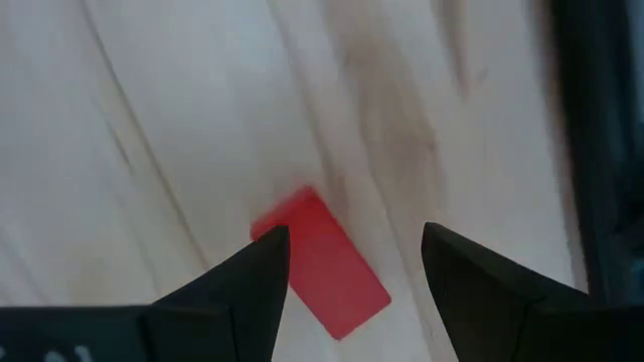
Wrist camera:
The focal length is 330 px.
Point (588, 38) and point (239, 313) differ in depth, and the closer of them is point (239, 313).
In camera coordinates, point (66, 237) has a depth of 11.8 centimeters.
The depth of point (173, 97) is 11.7 centimeters.
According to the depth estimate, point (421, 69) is 13.3 centimeters from the camera.
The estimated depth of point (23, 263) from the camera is 11.7 centimeters.
